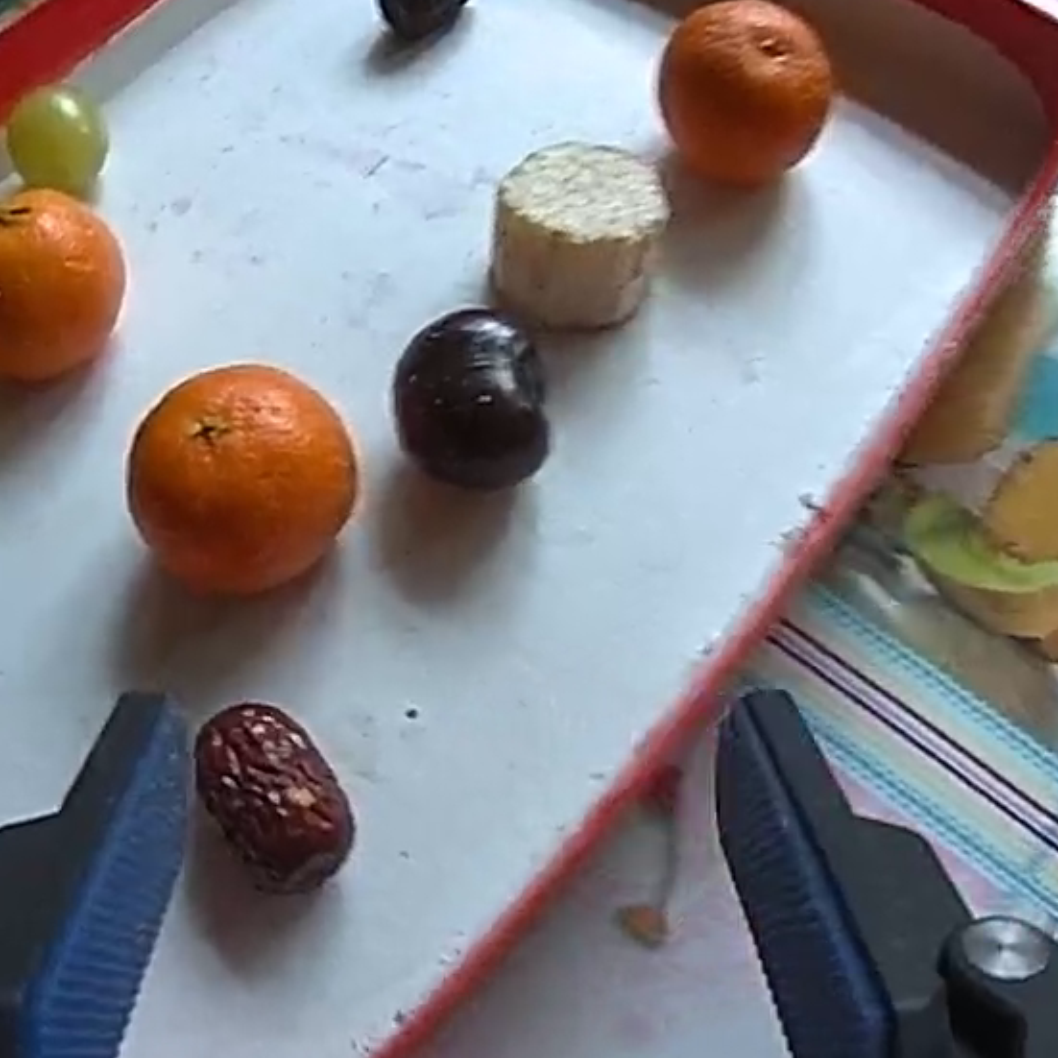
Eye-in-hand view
Question: If the robot was trying to centre the orange @ (242, 456), did its aim overshoot to the left?
Answer: no

Question: To set a cup down right next to the orange @ (242, 456), which side of the image should it go on, left or right?
Answer: left

